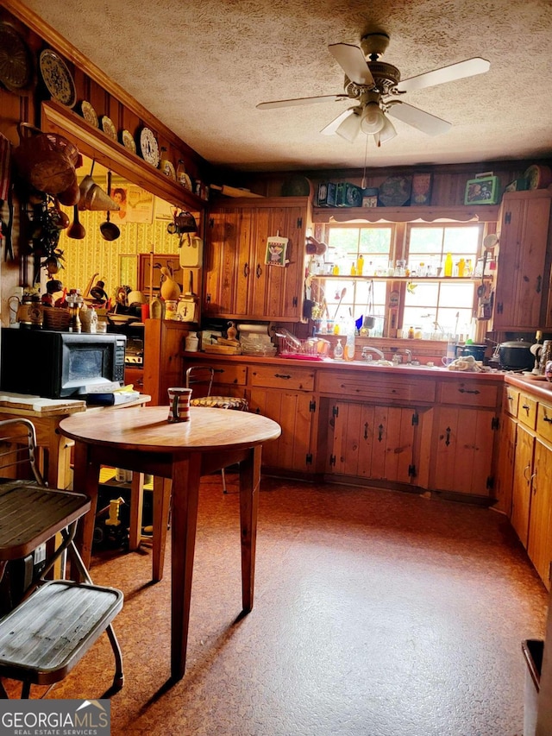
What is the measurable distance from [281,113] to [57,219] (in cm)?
169

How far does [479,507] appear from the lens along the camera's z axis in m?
3.22

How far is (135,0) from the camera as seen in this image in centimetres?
199

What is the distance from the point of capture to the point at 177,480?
1.42 metres

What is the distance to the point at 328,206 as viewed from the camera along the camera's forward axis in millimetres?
3922

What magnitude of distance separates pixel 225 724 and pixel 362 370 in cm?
250

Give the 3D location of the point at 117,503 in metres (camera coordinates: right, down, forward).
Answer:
(-0.85, 0.73, 2.36)

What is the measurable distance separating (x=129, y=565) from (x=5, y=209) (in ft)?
5.89

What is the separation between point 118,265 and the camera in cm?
554

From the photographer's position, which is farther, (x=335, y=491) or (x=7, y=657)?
(x=335, y=491)

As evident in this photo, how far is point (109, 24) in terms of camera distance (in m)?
2.16

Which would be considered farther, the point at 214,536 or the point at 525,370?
the point at 525,370

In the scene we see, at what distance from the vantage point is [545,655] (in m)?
0.87

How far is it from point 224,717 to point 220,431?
87cm

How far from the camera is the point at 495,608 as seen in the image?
1.96m

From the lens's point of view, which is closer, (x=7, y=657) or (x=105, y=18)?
(x=7, y=657)

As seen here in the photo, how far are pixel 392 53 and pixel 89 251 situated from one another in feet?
14.7

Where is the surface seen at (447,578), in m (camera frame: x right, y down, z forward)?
(0.86, 1.05, 2.19)

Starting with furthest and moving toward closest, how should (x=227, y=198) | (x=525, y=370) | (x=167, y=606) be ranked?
(x=227, y=198), (x=525, y=370), (x=167, y=606)

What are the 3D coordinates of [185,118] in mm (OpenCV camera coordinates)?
(-644, -1782, 3133)

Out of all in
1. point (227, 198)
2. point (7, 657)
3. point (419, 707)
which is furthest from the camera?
point (227, 198)

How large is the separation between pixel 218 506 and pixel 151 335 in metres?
1.48

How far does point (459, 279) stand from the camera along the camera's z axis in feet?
12.3
